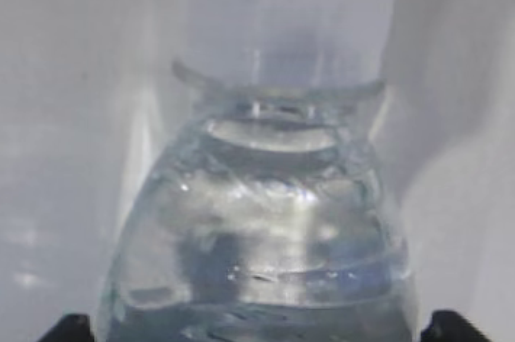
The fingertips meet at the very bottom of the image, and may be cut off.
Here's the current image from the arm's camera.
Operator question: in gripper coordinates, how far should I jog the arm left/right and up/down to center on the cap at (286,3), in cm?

Go 0.6 cm right and 4.9 cm up.

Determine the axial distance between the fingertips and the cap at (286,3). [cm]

Close to 3.1 cm.

